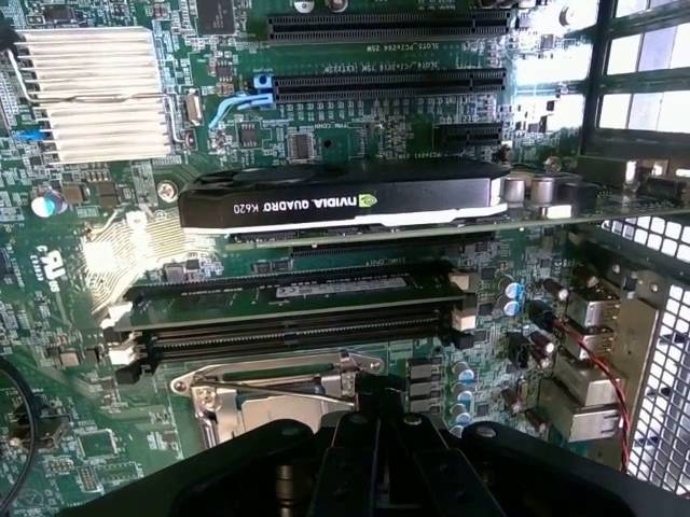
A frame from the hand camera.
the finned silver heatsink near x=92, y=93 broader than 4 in no
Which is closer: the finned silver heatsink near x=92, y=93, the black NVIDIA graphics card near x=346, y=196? black NVIDIA graphics card
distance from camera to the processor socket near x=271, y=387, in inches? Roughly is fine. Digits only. 8
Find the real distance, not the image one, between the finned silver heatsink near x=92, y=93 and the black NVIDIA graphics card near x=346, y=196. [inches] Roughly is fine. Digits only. 4
